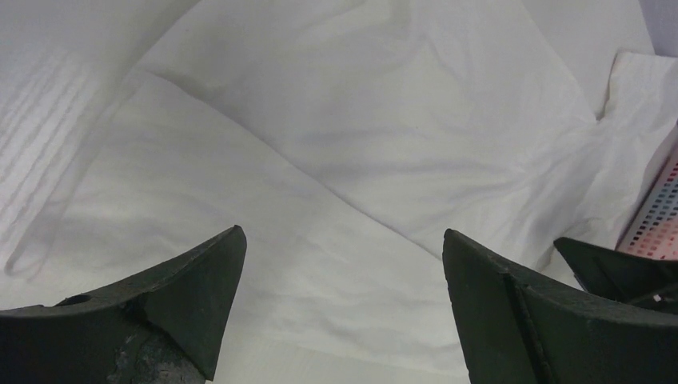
- depth to the spot at (564, 42) (inches): 13.7
- depth reading for the spot at (66, 307) (inches): 2.5
- depth order the spot at (191, 246) vs the spot at (517, 48) - farther: spot at (517, 48)
- sensor-to-spot at (117, 34) distance (inches): 6.4
